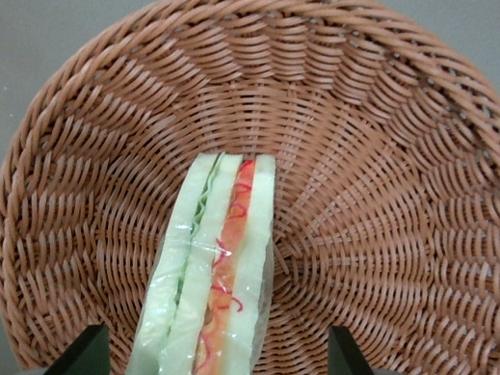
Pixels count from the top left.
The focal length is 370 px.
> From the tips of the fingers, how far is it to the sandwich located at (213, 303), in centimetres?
Roughly 1.4cm.
